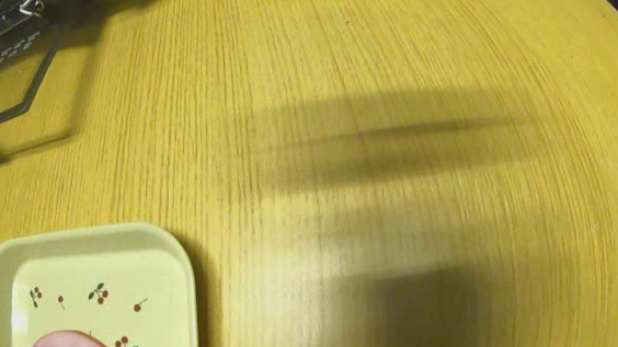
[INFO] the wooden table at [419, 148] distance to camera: 16.1 centimetres.
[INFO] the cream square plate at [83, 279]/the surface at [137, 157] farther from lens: The surface at [137, 157].
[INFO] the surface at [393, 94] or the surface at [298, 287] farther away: The surface at [393, 94].
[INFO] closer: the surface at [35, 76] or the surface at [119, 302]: The surface at [119, 302].
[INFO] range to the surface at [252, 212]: 15.7 centimetres.
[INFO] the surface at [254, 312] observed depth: 13.8 centimetres.
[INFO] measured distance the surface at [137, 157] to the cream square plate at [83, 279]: 8.4 centimetres.
